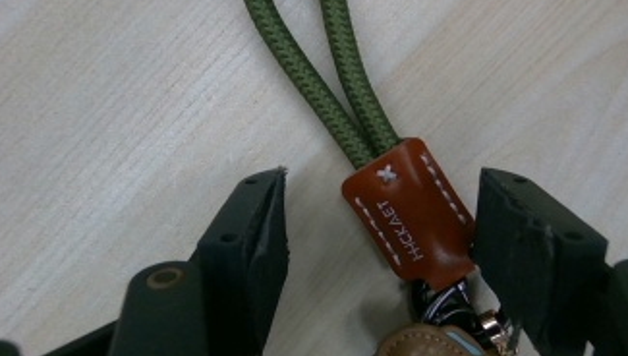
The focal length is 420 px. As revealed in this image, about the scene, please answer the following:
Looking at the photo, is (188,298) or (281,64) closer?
(188,298)

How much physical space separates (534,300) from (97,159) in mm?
109

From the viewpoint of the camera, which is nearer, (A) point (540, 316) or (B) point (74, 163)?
(A) point (540, 316)

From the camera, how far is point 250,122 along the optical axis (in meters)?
0.116

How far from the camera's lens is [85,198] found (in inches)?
4.60

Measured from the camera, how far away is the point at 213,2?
0.114 meters

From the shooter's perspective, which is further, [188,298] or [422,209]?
[422,209]

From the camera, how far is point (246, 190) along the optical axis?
0.086 m

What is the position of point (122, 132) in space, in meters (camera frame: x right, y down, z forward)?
(-0.051, -0.012, 0.116)

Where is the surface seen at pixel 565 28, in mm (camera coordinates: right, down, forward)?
(74, -44, 116)

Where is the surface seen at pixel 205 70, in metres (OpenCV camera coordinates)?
(-0.029, -0.029, 0.115)

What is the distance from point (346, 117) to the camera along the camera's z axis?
0.108 m

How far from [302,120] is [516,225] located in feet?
0.207

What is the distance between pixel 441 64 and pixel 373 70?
0.020m

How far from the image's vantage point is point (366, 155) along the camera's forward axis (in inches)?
4.23

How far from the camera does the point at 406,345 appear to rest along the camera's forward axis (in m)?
0.108

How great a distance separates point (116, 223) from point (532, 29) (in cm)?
12.9

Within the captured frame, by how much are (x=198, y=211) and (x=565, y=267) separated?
89 mm

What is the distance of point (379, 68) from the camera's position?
116 millimetres

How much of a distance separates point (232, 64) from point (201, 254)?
0.205ft

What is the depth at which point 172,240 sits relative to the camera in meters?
0.118
